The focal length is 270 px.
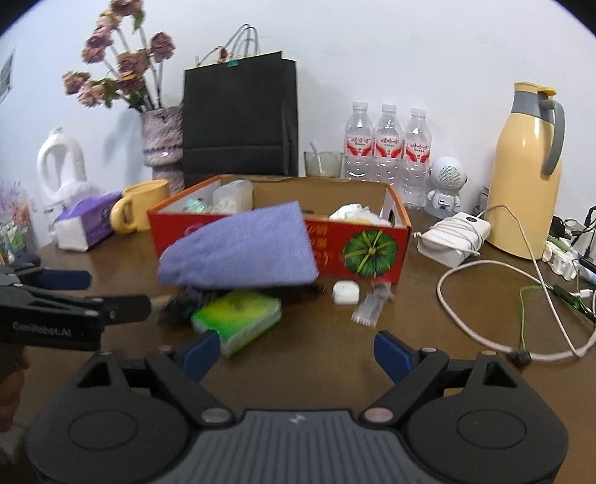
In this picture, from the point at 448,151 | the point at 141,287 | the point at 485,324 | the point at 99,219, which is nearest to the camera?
the point at 485,324

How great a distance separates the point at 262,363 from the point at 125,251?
326 millimetres

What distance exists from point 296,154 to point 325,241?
38.2 cm

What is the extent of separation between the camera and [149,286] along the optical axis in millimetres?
303

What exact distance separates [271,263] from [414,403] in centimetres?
19.5

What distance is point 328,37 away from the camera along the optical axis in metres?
0.461

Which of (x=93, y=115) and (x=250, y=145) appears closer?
(x=250, y=145)

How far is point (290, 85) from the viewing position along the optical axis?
19.40 inches

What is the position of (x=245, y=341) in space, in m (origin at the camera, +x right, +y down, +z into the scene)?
(-0.044, 0.061, 0.224)

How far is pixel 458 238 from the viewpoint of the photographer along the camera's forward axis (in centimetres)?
35.1

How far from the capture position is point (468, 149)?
0.507 m

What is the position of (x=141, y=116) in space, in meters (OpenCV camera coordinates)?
(-0.394, -0.384, 0.540)

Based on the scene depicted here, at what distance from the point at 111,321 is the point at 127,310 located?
18 mm

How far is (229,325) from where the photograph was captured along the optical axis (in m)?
0.220

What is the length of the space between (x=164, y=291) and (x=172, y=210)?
0.477 feet

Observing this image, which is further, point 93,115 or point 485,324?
point 93,115

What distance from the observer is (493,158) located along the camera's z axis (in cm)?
49.4

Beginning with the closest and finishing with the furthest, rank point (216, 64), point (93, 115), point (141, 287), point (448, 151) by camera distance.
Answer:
point (141, 287), point (216, 64), point (448, 151), point (93, 115)

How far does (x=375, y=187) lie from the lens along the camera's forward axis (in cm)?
47.0

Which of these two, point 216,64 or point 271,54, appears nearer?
point 271,54

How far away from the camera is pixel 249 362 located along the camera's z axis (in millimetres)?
212

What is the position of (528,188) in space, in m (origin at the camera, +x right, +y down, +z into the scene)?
(0.376, -0.132, 0.321)

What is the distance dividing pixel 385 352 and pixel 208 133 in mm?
587
